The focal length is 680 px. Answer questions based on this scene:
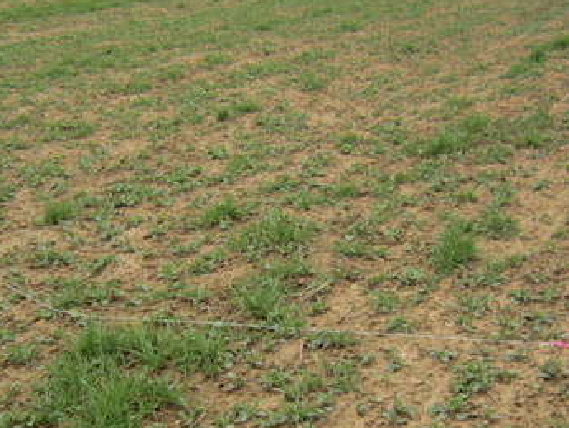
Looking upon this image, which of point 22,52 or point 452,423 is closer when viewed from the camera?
point 452,423

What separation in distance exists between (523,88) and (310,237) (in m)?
4.15

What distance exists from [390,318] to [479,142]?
9.25ft

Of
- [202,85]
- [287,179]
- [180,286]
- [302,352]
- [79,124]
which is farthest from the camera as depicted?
[202,85]

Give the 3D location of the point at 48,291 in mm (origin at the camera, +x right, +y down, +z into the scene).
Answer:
(-1258, 410, 3721)

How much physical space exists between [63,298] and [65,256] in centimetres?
53

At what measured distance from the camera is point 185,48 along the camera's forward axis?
10.1m

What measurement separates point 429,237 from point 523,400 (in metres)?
1.50

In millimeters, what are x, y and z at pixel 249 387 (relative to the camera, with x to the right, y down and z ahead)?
(-144, 726, 2926)

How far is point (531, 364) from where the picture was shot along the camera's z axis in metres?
2.94

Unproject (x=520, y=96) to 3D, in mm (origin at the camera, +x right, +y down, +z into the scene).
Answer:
(2450, -1215, 6929)

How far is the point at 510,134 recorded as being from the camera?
5805mm

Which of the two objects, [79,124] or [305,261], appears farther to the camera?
[79,124]

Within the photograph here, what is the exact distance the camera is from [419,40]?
33.0 feet

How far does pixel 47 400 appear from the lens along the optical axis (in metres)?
2.82

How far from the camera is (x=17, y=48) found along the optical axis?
10434 millimetres

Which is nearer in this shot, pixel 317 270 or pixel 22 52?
pixel 317 270

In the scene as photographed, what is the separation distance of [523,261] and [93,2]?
13597 millimetres

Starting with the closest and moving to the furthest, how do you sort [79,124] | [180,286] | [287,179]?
[180,286], [287,179], [79,124]

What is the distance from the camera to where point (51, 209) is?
4620 mm

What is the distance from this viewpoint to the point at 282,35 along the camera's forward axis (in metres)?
11.0

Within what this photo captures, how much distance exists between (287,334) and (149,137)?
344 cm

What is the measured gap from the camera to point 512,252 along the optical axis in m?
3.91
